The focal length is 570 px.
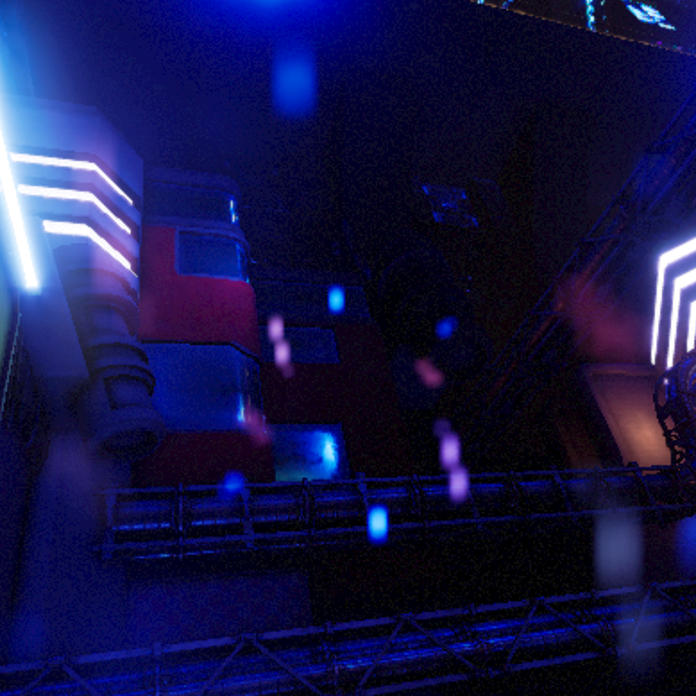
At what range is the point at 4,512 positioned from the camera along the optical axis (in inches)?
641

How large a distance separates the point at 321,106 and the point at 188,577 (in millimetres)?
60365

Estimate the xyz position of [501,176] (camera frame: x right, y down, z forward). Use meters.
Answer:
(21.09, -23.15, 80.44)

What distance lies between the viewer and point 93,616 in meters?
18.8

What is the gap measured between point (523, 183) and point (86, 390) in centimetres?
6843

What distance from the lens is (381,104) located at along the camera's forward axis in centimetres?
6750

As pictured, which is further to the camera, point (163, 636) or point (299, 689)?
point (163, 636)

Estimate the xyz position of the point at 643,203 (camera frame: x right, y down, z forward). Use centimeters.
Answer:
(1234, -595, 2439)

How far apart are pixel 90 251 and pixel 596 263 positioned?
2215 cm

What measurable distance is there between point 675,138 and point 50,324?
24.1 m

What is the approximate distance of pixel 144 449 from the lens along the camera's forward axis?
19858mm

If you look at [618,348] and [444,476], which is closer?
[444,476]

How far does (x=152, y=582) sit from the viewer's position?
68.4ft

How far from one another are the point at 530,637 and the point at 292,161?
63.5m

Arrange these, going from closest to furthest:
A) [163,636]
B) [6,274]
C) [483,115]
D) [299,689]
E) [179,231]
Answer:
[6,274] < [299,689] < [163,636] < [179,231] < [483,115]

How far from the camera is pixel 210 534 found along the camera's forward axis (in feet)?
76.1

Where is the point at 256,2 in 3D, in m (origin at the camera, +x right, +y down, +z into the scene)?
(-9.19, -34.54, 61.15)

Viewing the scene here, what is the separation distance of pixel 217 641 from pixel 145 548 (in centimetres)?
589

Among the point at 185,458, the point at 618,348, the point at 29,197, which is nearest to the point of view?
the point at 185,458

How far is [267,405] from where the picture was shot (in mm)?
37646

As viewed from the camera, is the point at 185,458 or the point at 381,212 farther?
the point at 381,212

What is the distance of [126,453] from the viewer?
1971 centimetres

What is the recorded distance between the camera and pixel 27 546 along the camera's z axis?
1837 cm
